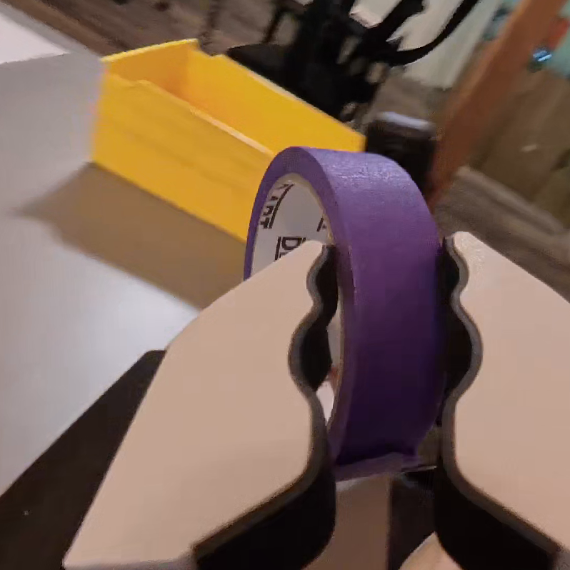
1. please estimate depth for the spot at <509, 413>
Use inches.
3.0 inches
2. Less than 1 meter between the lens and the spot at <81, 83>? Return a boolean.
True
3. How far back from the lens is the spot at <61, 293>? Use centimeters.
44.3 centimeters
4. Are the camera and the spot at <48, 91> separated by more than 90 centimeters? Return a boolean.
False
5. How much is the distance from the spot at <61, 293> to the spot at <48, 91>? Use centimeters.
33.9 centimeters
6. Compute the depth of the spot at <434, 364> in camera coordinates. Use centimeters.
13.0 centimeters
